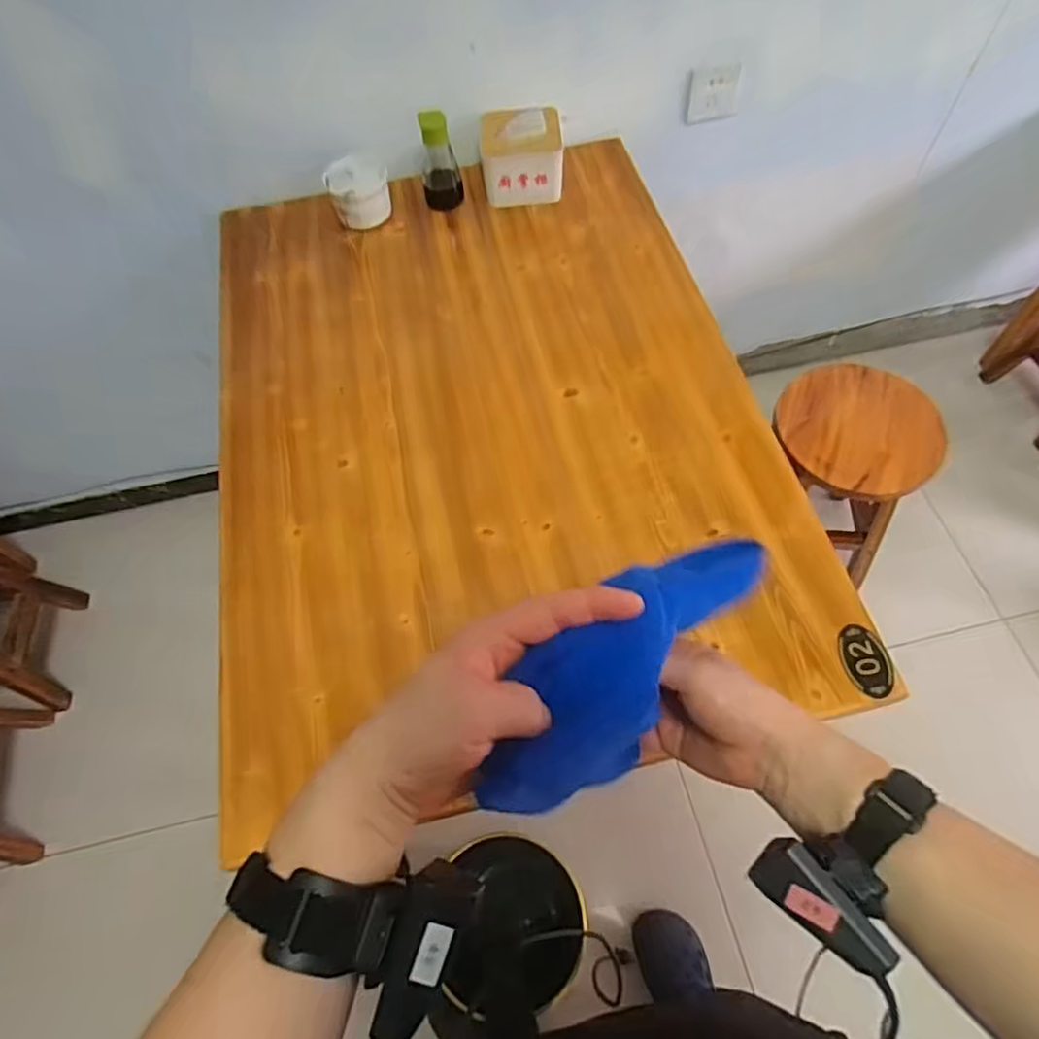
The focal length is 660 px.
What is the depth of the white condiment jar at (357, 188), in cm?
100.7
